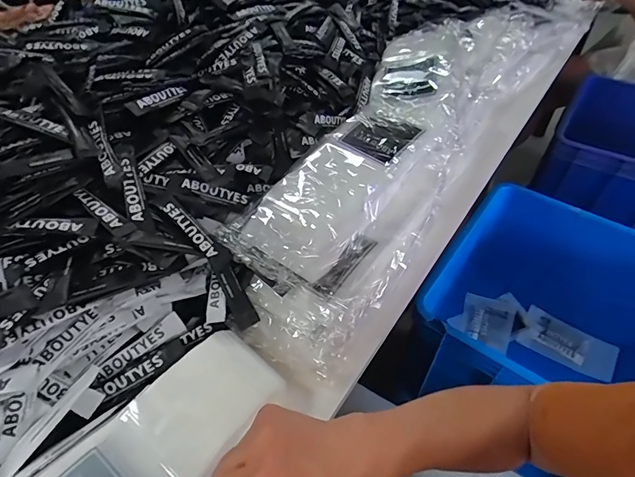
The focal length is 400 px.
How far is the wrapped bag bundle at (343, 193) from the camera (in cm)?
53.1
